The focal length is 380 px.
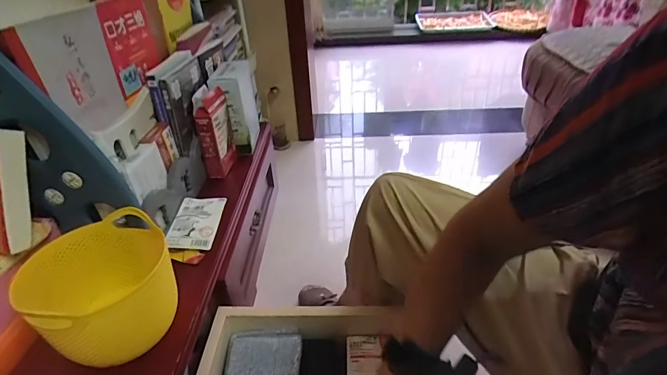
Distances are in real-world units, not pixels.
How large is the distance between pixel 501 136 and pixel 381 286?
4.512 feet

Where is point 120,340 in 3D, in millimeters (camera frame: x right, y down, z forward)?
(-264, 190, 471)

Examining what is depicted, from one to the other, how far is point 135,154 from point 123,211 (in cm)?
14.7

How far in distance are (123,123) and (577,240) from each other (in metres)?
0.665

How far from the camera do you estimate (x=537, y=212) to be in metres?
0.305

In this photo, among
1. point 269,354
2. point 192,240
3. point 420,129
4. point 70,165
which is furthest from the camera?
point 420,129

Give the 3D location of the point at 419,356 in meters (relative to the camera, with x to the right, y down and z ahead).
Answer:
(0.089, 0.175, 0.395)

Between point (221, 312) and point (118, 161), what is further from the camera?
point (221, 312)

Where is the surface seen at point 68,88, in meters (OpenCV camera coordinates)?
(-0.377, -0.140, 0.542)

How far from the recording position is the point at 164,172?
0.702 metres

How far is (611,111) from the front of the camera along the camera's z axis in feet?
0.749

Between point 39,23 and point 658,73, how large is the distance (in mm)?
648

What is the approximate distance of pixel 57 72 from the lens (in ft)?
1.733

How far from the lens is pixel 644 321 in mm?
275

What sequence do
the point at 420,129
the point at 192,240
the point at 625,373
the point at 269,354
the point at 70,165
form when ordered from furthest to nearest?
the point at 420,129 > the point at 192,240 > the point at 269,354 > the point at 70,165 > the point at 625,373

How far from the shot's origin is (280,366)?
1.936ft

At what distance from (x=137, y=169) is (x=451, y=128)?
2.318 m

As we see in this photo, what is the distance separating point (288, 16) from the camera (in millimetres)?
1360

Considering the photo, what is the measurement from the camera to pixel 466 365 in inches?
15.68

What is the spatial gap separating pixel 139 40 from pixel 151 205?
294 mm

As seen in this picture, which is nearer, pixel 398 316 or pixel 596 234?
pixel 596 234

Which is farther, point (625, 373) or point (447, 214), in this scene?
point (447, 214)

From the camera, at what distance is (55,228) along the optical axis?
57.0 centimetres
